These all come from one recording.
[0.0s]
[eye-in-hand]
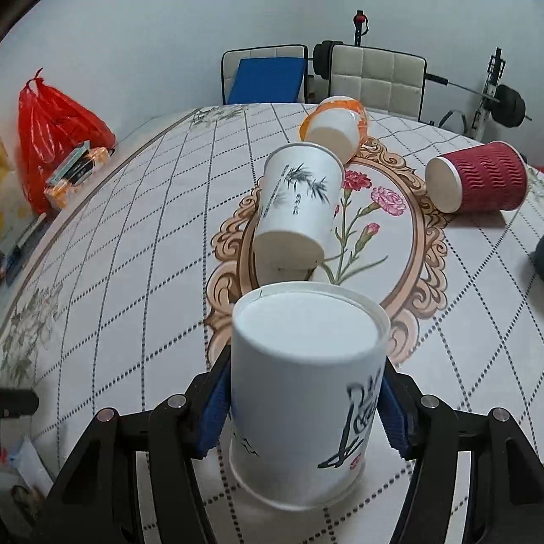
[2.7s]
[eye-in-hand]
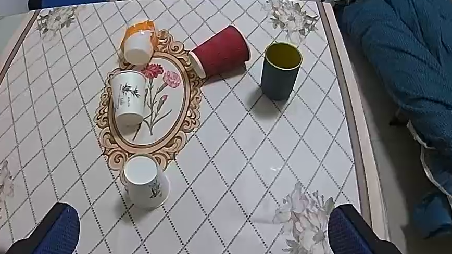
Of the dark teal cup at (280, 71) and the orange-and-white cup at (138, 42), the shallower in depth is the dark teal cup.
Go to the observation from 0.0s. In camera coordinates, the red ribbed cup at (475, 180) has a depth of 20 centimeters.
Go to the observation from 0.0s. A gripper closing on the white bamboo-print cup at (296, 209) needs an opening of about 6 centimeters.
